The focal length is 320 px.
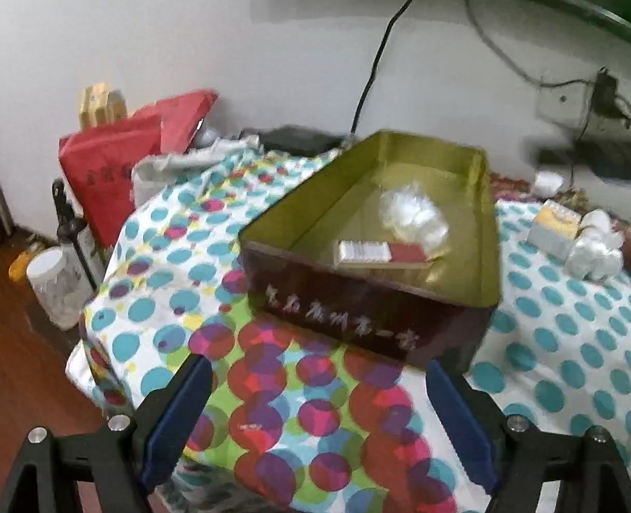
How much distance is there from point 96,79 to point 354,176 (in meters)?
0.85

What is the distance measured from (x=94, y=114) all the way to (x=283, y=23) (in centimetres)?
36.5

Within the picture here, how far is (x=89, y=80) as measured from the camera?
2.166 feet

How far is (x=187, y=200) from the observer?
36.4 centimetres

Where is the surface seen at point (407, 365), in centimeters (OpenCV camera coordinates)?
(5.5, 6.4, 17.5)

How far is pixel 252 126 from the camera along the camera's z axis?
598mm

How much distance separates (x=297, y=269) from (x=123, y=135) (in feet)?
1.21

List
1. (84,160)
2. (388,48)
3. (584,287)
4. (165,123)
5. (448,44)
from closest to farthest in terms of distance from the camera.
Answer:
(584,287), (84,160), (448,44), (388,48), (165,123)

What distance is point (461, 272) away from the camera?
0.810 ft

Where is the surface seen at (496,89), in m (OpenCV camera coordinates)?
(0.290, -0.272, 0.401)

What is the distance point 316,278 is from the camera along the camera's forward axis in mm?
170

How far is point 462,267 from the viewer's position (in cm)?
25.2

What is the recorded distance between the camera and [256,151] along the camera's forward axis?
48.3cm

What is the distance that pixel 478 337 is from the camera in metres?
0.15

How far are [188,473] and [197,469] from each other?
0.97 inches

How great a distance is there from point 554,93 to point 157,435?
0.60 meters

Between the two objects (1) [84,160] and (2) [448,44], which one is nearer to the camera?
(1) [84,160]

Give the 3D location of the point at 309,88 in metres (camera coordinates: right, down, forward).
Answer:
(-0.012, -0.304, 0.520)

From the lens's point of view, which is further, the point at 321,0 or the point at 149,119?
the point at 321,0

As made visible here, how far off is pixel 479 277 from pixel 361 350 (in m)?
0.13

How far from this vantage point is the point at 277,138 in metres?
0.49

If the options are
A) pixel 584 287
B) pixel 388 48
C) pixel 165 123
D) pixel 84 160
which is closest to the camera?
pixel 584 287

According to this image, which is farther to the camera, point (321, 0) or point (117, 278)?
point (321, 0)
